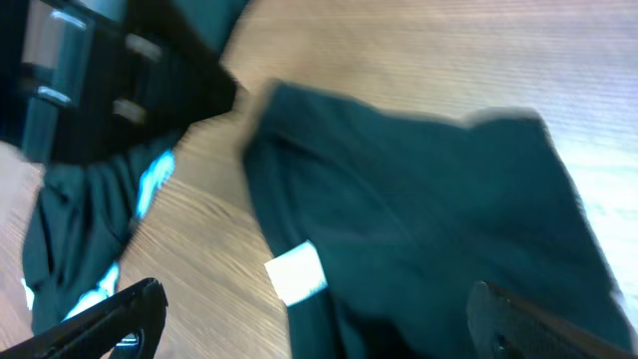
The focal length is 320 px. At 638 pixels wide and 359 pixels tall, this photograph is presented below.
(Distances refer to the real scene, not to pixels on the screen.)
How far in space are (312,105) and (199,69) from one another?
18.2cm

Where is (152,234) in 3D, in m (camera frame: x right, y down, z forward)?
(-0.193, 0.066, 0.378)

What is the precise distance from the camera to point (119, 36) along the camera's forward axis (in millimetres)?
100

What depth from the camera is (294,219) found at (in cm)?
29.1

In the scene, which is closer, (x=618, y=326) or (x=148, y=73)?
(x=148, y=73)

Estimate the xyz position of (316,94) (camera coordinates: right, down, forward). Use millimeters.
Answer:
(0, -81, 311)

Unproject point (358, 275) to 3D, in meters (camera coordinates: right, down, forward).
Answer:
(0.033, 0.076, 0.254)

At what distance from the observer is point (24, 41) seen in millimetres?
94

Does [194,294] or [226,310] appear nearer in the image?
[226,310]

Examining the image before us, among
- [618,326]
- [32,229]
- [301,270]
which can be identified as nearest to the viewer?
[618,326]

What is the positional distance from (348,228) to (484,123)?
131mm

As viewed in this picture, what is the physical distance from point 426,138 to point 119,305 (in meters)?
0.231

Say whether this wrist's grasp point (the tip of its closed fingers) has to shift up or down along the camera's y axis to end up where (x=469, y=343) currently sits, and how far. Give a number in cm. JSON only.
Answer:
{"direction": "down", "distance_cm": 7.3}

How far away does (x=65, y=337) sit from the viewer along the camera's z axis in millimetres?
60

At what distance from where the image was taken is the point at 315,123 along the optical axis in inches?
11.89

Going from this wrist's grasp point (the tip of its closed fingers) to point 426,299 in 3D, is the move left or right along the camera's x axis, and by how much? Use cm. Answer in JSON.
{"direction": "right", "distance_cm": 7.8}

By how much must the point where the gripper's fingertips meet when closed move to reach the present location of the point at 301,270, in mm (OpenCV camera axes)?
(-12, 44, 182)

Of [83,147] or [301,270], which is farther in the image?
[301,270]

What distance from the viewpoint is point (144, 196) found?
39.3 centimetres

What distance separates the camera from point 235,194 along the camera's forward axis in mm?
332

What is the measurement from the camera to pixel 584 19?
222mm

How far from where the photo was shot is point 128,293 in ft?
0.261

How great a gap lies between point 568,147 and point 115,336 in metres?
0.258

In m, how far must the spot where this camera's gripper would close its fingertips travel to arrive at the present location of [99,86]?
0.093

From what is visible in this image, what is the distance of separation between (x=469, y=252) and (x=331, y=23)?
9.80 inches

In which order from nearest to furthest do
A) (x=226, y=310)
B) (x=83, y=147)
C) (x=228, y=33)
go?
(x=83, y=147) → (x=226, y=310) → (x=228, y=33)

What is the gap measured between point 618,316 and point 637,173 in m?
0.084
